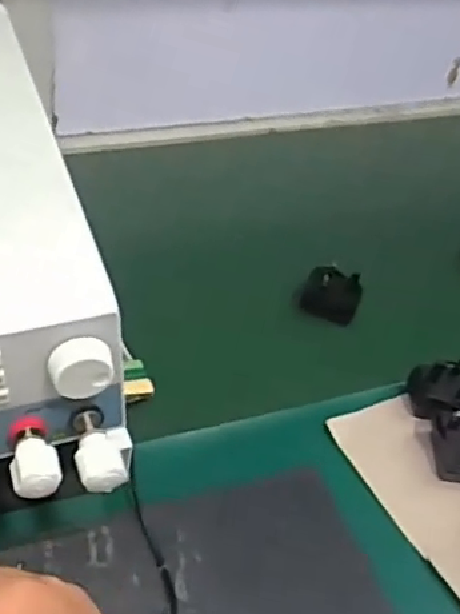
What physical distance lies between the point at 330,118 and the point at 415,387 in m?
0.51

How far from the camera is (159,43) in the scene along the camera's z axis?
0.98 m

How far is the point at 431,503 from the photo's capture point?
21.72 inches

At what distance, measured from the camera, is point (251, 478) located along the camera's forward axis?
525 mm

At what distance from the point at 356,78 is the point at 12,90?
2.068ft

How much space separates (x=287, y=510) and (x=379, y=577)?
0.07m

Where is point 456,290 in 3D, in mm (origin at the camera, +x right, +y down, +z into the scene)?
(274, -19, 941)

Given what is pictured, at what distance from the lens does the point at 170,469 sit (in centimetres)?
51.7

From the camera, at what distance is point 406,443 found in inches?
23.04

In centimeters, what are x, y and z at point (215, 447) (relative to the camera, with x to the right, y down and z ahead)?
(-1.1, 10.1, 53.9)

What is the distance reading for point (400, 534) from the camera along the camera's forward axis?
1.702 feet

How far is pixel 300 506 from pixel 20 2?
1.746ft

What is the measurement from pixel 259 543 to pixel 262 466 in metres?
0.06

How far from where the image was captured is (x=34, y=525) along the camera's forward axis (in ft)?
1.58

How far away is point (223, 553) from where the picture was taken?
1.600ft

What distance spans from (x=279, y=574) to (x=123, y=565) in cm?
10.0

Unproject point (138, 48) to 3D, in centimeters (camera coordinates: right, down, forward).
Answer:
(-12.0, -33.2, 97.9)

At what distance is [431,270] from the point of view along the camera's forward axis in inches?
38.36
